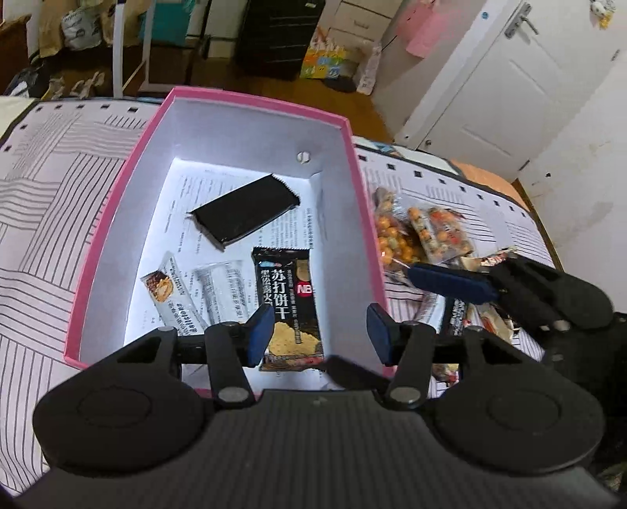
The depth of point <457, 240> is 376 mm.
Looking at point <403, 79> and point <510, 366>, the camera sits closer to point <510, 366>.
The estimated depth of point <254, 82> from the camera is 1293 mm.
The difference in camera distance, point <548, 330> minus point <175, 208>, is -173 mm.
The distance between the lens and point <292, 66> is 1322 mm.
